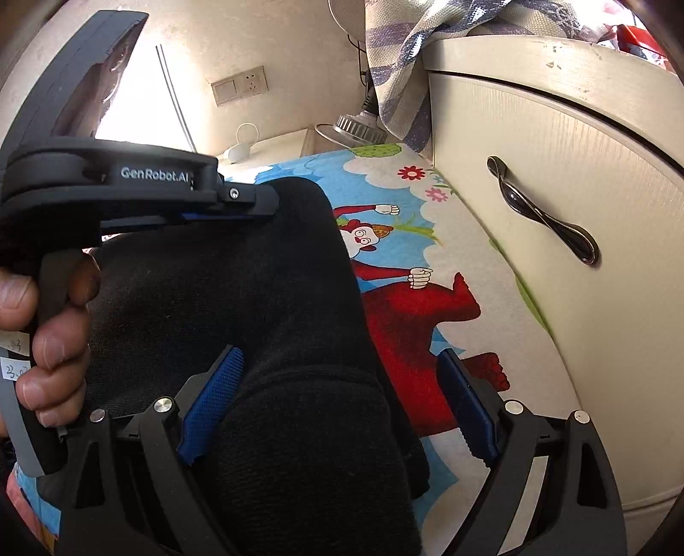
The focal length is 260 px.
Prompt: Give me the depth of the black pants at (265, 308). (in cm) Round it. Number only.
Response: 12

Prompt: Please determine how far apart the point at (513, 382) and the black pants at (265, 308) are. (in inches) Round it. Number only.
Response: 6

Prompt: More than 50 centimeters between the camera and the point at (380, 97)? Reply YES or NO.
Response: NO

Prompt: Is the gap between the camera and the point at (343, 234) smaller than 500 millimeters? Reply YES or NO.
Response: YES

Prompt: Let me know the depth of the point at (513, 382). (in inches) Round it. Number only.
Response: 5

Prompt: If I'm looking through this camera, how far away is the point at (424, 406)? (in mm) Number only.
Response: 126

